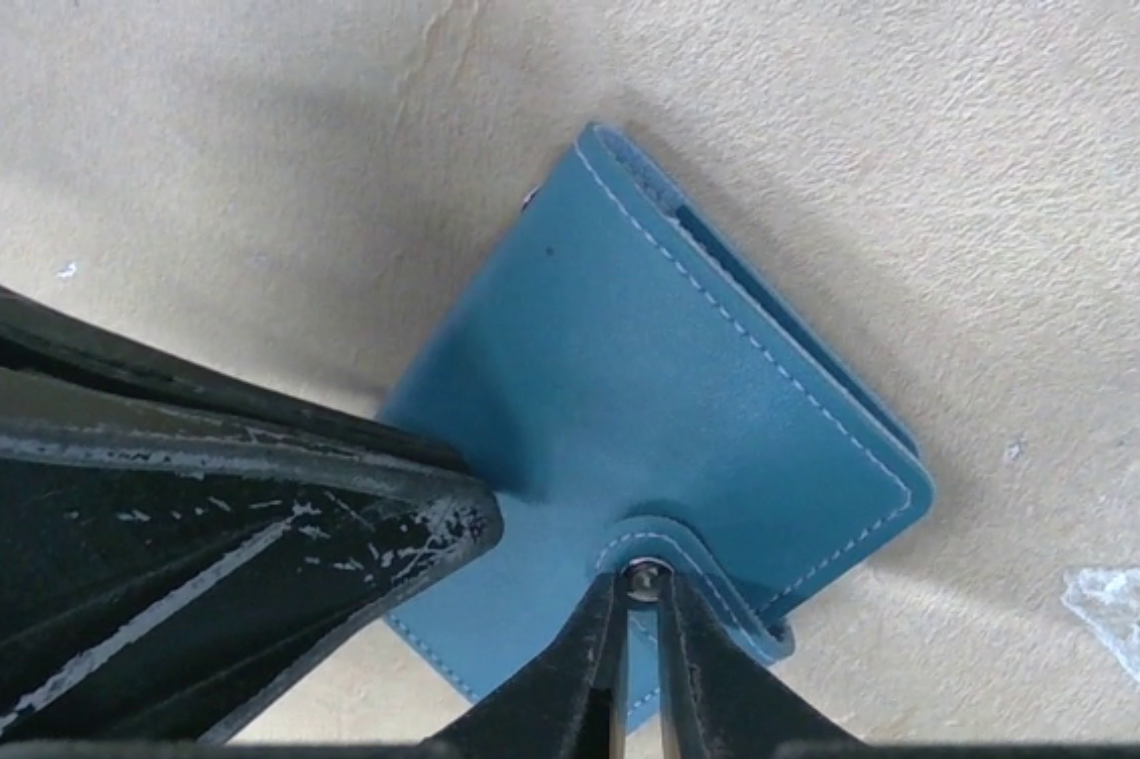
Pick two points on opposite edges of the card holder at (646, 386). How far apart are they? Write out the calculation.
Real size ~ 8.2 cm
Edges: (446, 321), (787, 653)
Apparent size = sqrt((787 - 446)**2 + (653 - 321)**2) = 476 px
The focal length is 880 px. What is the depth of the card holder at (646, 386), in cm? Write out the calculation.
Distance = focal length * real size / apparent size = 880 * 8.2 / 476 = 15.2 cm
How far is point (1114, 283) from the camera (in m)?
0.125
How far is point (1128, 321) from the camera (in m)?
0.126
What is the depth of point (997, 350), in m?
0.135
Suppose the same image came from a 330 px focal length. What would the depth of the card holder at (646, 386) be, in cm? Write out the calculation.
Distance = focal length * real size / apparent size = 330 * 8.2 / 476 = 5.7 cm
